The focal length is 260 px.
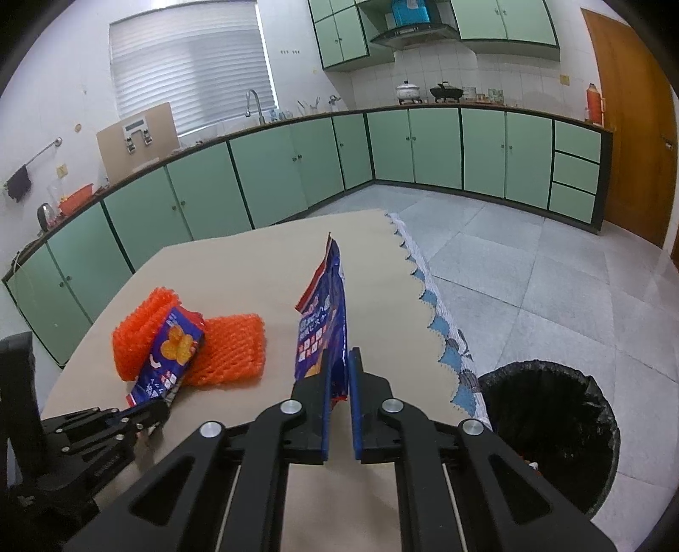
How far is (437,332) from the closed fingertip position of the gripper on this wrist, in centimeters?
11.6

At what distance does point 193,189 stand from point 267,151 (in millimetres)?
593

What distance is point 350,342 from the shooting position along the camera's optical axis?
0.222 meters

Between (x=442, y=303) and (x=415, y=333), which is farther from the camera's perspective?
(x=442, y=303)

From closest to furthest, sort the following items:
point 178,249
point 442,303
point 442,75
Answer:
1. point 442,303
2. point 178,249
3. point 442,75

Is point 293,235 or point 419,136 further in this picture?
point 419,136

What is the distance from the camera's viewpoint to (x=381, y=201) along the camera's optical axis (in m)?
2.058

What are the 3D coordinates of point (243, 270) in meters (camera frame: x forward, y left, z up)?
(0.367, 0.142, 0.028)

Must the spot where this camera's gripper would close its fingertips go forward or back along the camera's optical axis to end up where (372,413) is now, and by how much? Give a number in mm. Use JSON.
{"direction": "back", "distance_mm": 53}

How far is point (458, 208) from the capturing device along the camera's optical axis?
5.726ft

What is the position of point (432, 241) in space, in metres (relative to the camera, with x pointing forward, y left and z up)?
(1.387, -0.518, 0.265)

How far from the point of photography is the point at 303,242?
0.402 meters

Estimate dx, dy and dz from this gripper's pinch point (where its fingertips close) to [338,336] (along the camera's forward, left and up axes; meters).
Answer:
(-0.001, 0.002, 0.013)

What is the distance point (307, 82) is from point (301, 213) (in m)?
1.572

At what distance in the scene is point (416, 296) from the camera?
9.94 inches

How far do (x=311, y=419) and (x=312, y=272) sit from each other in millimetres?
258

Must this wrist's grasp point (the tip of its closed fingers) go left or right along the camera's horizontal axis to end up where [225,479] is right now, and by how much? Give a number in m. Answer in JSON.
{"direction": "left", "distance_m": 0.034}

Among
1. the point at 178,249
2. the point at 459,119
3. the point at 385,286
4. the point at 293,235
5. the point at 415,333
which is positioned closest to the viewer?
the point at 415,333

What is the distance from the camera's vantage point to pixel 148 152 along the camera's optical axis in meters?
1.192

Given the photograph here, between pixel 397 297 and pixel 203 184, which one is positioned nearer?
pixel 397 297

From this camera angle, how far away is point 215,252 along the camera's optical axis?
17.84 inches

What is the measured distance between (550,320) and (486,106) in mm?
1597

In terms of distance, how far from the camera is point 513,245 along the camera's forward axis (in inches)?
48.71

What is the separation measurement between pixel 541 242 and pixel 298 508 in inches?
67.42

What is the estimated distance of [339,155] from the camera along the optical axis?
82.76 inches

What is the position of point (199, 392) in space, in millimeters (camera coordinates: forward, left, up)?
(197, 127, -93)

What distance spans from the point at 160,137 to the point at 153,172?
35.1cm
